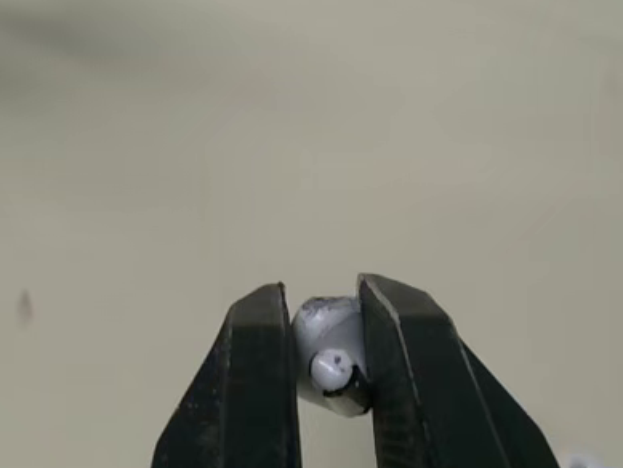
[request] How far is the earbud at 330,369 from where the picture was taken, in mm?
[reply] 86 mm
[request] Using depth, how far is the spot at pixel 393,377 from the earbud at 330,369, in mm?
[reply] 12 mm
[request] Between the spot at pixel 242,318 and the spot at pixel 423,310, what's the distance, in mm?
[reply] 24 mm
